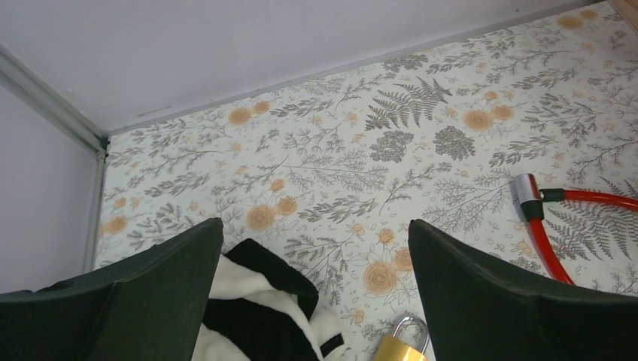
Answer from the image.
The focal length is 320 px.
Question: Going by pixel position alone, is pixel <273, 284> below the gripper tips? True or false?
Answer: True

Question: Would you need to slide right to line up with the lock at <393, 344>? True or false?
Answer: True

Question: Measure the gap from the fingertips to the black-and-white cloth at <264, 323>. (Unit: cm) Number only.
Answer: 22.5

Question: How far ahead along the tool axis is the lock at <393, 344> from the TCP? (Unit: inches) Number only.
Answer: 0.3

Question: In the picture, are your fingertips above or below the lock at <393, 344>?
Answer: Above

